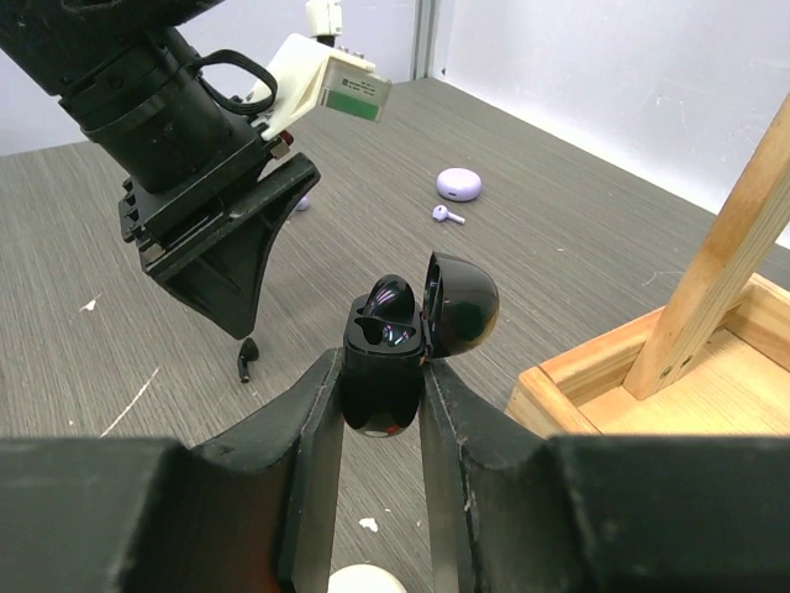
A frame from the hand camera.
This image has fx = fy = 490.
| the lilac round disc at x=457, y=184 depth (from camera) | 51 cm. |
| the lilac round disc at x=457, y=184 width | 5 cm. |
